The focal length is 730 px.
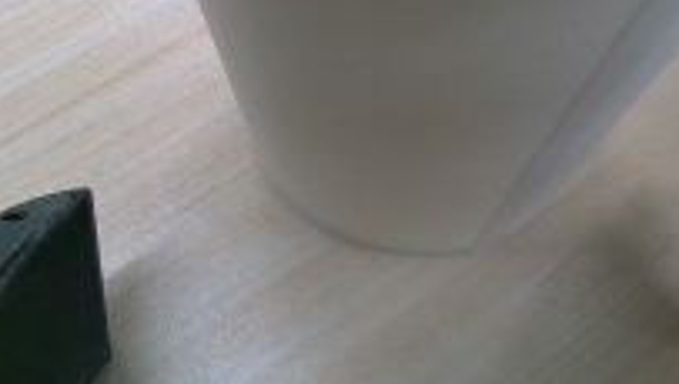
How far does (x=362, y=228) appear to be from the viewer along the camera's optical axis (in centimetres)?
10.1

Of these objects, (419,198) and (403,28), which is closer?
(403,28)

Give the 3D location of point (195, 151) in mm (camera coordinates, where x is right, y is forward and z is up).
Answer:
(-23, 116, 7)

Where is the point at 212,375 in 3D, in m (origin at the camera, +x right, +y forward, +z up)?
(-0.017, 0.099, -0.025)

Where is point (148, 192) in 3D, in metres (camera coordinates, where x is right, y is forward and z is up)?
(-0.030, 0.113, 0.000)

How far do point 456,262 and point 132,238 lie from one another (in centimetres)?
4.9

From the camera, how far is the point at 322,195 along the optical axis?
96 mm

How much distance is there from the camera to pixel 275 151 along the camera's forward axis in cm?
9.6

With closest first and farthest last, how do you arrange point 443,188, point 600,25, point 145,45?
point 600,25 → point 443,188 → point 145,45

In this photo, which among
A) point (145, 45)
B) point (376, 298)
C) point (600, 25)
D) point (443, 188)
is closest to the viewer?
point (600, 25)

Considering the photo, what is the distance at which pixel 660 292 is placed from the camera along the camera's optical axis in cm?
10.5

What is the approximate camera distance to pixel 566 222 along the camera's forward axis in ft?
0.362

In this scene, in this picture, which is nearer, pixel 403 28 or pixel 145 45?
pixel 403 28

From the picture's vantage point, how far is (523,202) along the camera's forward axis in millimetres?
97

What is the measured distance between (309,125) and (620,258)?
2.19 inches

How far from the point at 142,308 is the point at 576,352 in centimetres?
6.1

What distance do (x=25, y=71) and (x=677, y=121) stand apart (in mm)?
110

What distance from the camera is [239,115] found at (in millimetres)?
120

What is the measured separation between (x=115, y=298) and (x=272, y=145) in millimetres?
34

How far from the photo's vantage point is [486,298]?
4.11 inches

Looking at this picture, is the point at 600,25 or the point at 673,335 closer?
the point at 600,25

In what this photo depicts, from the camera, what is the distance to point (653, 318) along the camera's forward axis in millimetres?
103

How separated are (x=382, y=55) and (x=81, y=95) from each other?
0.077 metres
